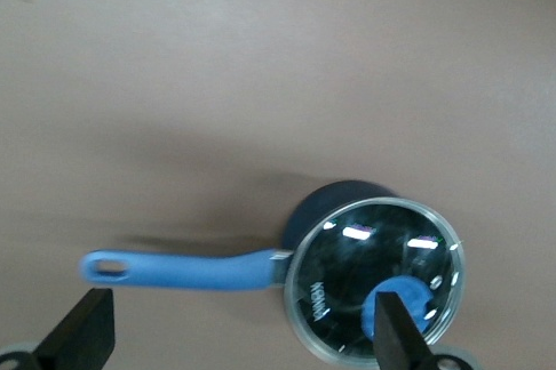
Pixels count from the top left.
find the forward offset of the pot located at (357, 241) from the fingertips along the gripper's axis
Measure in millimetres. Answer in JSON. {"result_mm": 252}
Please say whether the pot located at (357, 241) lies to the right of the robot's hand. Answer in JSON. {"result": true}
